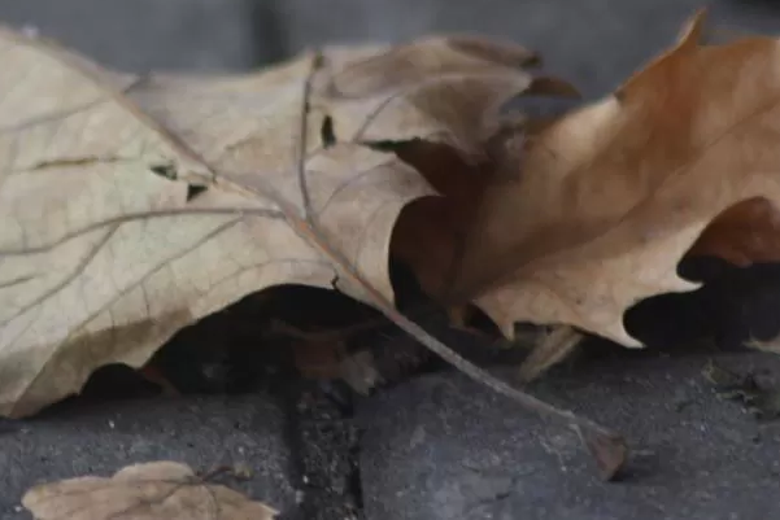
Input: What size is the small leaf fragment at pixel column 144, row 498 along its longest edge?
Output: 4.4 cm
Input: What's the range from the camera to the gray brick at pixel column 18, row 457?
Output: 42.6 cm
